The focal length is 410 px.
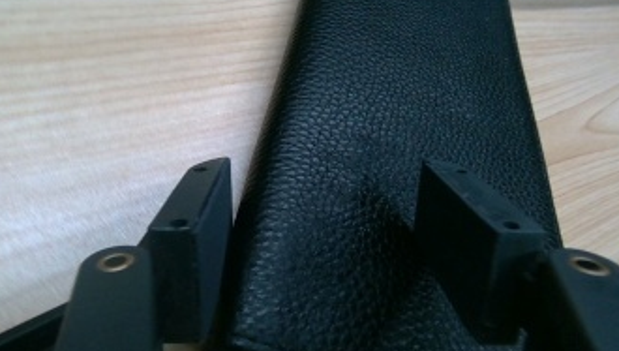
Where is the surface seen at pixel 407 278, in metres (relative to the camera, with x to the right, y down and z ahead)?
(0.022, 0.023, 0.094)

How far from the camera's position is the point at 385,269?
0.306 feet

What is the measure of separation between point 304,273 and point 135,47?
9.8 centimetres

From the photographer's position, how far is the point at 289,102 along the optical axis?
0.371 feet

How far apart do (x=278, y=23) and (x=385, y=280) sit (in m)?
0.12

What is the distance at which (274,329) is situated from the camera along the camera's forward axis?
0.262 feet

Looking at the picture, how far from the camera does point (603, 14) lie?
0.899 ft

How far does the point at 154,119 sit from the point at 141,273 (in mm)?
74

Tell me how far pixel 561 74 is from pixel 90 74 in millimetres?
220

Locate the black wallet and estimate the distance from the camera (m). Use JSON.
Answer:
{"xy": [396, 158], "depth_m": 0.115}

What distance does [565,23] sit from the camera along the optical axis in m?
0.25

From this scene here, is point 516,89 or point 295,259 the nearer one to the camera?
point 295,259

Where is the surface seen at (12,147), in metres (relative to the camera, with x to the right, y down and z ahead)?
(-0.081, -0.008, 0.105)

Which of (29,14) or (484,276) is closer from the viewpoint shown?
(484,276)

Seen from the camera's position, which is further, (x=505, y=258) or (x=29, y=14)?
(x=29, y=14)

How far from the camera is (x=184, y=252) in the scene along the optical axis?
2.66 inches

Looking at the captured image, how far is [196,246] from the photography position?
6.8 centimetres

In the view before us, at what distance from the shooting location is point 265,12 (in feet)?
0.54
